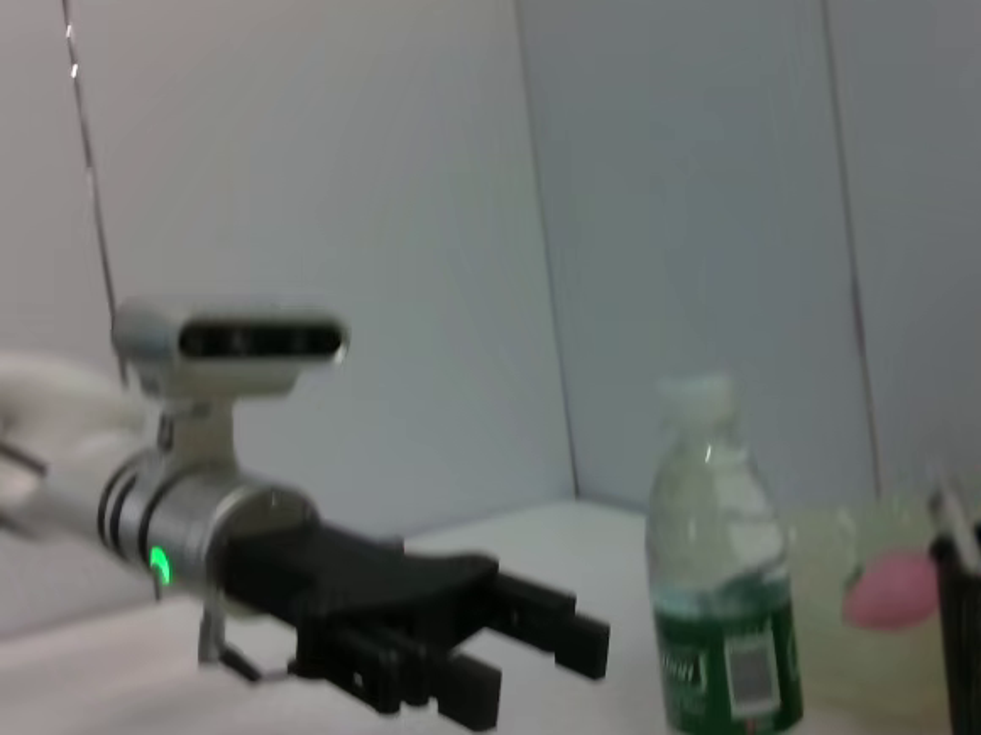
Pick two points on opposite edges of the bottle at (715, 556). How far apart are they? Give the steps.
Actual size ≈ 6.0 cm
Edges: (648, 563), (789, 550)
Apparent size = √((789 - 648)² + (563 - 550)²) = 142 px
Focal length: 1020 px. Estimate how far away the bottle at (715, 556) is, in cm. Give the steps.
Depth = focal length × actual size / apparent size = 1020 × 6.0 / 142 = 43.1 cm
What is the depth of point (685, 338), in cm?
85.5
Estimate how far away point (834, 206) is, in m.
0.700
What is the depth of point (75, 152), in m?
0.824
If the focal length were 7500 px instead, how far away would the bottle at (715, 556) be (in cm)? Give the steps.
Depth = focal length × actual size / apparent size = 7500 × 6.0 / 142 = 316.9 cm
